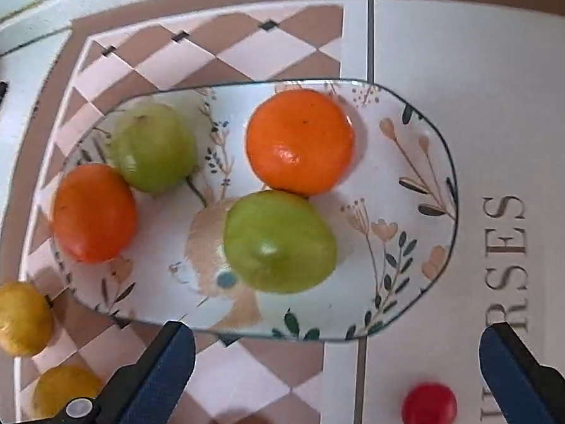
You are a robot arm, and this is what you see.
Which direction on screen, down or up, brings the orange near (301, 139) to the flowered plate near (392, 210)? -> down
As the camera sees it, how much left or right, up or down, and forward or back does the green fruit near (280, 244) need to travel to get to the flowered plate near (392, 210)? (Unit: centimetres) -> right: 6 cm, up: 2 cm and forward: 5 cm
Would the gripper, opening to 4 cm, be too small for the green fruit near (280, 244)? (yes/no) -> yes
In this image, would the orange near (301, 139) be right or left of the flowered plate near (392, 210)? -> left
